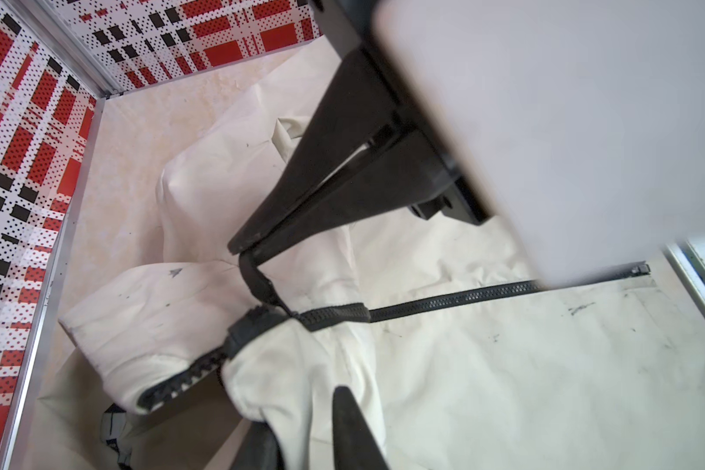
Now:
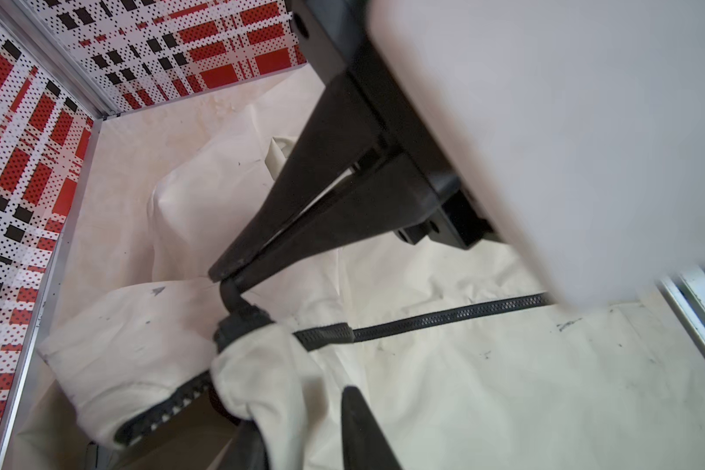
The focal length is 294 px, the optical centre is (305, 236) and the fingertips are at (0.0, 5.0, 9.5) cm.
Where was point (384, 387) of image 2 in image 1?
[390, 368]
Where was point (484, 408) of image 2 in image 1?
[491, 391]
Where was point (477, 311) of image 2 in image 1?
[486, 294]
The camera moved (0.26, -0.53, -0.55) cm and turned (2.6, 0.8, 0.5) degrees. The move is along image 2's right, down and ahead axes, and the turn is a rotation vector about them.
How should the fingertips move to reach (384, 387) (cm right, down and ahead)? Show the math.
In image 1: (390, 368)
Lens distortion: small
Without the rotation = (390, 368) rotated by (-2.6, -0.8, -0.5) degrees = (389, 383)
Shift in x = 389 - 384 = 5 px, too small to triangulate
Depth ≈ 28.2 cm
Right of the camera ≈ 7.6 cm
Down from the camera ≈ 13.6 cm
From the fingertips = (right, down, depth) - fingertips = (7.6, 13.6, 28.2) - (0.0, 5.0, 9.5) = (7.6, 8.6, 18.7) cm
Between the fingers? no
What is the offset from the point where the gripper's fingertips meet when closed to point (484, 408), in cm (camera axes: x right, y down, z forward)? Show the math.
In image 1: (491, 391)
Lens distortion: small
Without the rotation = (491, 391) rotated by (-2.6, -0.8, -0.5) degrees = (491, 405)
Shift in x = 491 - 484 = 7 px, too small to triangulate
Depth ≈ 26.3 cm
Right of the camera ≈ 16.1 cm
Down from the camera ≈ 14.5 cm
From the fingertips = (right, down, depth) - fingertips = (16.1, 14.5, 26.3) - (0.0, 5.0, 9.5) = (16.1, 9.5, 16.8) cm
Between the fingers? no
